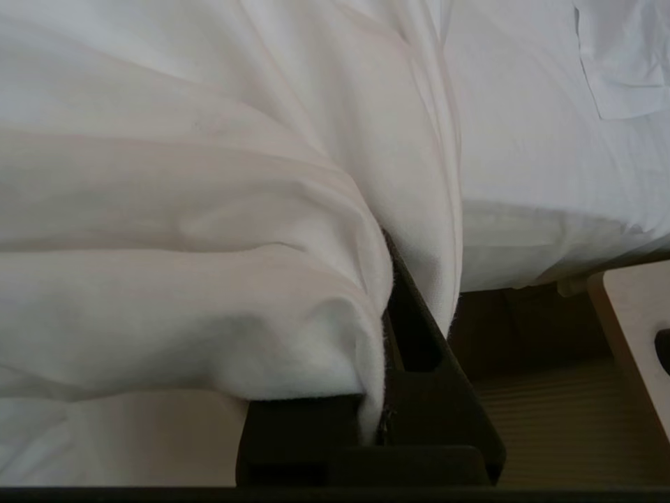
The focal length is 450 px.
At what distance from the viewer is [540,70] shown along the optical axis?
0.419 meters

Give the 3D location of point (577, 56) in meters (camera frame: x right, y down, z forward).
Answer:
(0.238, -0.191, 0.453)

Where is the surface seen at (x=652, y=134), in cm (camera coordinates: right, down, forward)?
(32.3, -12.0, 47.5)

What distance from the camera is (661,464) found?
44.5 centimetres

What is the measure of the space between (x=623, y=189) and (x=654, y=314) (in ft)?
0.483

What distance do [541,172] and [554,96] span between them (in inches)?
3.14

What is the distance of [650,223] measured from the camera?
49.2cm

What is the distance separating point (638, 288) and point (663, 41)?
246 mm

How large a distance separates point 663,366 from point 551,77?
1.017 feet

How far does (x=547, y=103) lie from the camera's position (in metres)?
0.411

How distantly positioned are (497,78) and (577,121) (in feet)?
0.310

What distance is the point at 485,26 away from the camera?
40.4cm

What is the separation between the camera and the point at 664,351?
46.9cm

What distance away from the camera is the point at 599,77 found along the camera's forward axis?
44.9 centimetres

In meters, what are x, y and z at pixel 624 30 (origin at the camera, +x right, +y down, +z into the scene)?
(0.280, -0.215, 0.450)

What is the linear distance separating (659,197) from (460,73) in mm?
276

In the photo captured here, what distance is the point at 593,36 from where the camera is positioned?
1.521 feet

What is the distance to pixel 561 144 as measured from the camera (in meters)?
0.410
